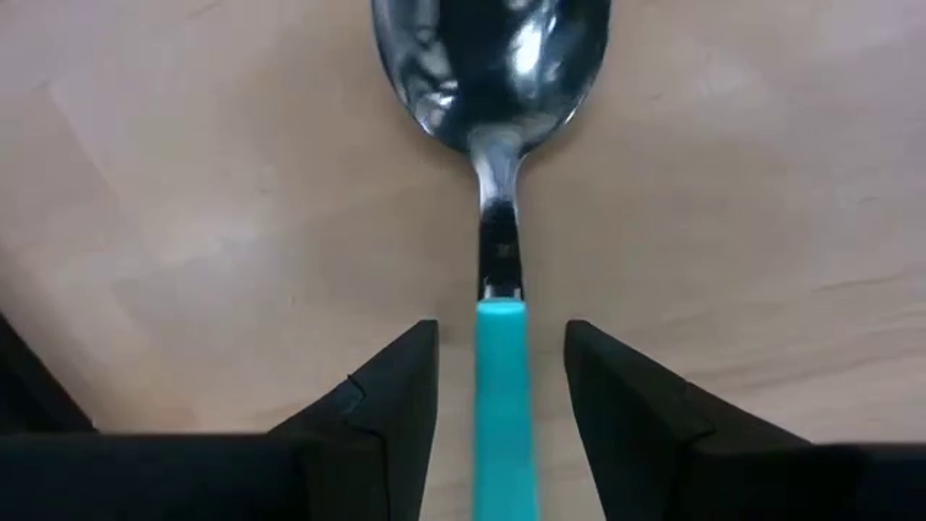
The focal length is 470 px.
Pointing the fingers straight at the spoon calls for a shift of 1 cm to the left and 6 cm up.
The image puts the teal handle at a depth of 10 cm.
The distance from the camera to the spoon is 7 cm.
